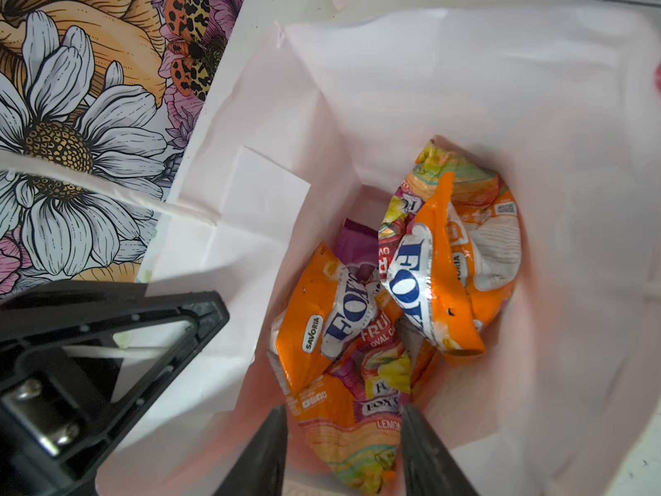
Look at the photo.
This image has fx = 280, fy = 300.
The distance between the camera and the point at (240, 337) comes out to 6.3 in.
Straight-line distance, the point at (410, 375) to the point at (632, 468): 9.8 in.
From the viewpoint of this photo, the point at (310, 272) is 8.6 in away.
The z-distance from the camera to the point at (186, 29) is 20.0 in.
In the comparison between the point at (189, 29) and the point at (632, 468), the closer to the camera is the point at (632, 468).
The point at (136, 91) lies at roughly 18.9 in from the camera.
